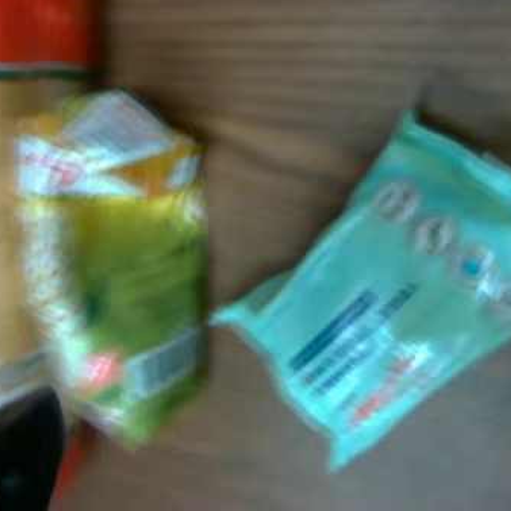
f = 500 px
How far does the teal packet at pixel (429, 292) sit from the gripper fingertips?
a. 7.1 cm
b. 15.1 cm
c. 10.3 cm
a.
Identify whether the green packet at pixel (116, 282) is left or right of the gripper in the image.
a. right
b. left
b.
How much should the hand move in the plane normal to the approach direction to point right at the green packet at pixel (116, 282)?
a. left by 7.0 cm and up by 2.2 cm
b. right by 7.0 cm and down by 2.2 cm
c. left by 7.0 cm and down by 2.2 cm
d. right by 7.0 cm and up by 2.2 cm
c.
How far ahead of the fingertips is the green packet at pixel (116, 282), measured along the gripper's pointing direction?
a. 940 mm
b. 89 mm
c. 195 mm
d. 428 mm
b.
